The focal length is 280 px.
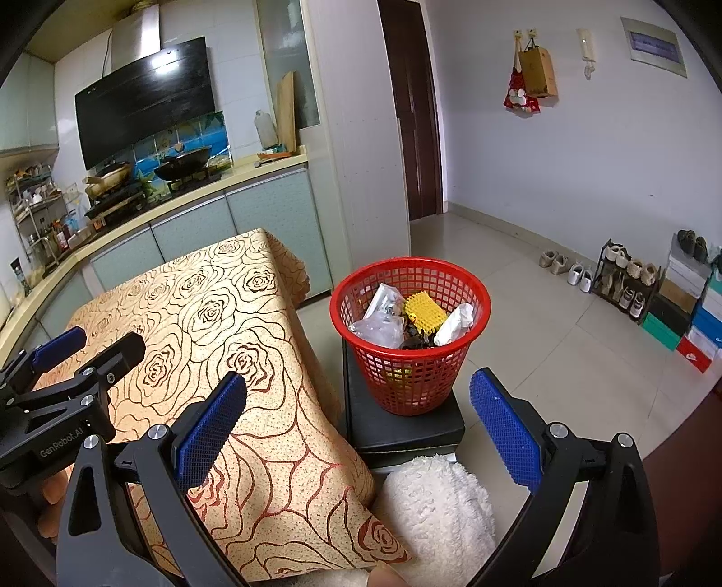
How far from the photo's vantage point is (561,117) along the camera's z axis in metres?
1.067

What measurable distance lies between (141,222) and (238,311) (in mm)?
947

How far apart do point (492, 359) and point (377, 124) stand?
1.036 meters

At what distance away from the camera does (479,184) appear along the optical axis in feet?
6.434

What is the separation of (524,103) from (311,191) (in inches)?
55.66

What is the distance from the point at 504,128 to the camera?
4.878ft

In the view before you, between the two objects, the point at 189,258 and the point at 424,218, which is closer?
the point at 189,258

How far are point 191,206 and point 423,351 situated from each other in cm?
111.5

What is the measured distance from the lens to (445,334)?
0.353m

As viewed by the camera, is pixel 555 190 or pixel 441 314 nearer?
pixel 441 314

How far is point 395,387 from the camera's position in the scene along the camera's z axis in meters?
0.339

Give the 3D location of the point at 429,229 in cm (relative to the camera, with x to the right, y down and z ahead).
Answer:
(56.4, -53.8, 212.3)

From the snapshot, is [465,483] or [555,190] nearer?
[465,483]

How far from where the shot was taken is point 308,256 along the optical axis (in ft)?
4.427

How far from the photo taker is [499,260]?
1.612 metres

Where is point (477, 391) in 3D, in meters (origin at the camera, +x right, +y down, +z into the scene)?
(0.047, 0.038, 0.100)

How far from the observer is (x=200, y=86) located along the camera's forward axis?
987 millimetres

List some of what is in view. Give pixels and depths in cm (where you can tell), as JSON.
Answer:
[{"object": "yellow sponge", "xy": [423, 311], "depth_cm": 41.0}, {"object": "shoe rack", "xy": [627, 274]}, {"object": "black box", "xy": [400, 428], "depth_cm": 38.7}, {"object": "white fluffy cushion", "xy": [432, 510], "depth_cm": 22.1}, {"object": "red mesh basket", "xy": [409, 334]}, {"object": "dark door", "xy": [414, 112], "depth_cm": 181.0}]
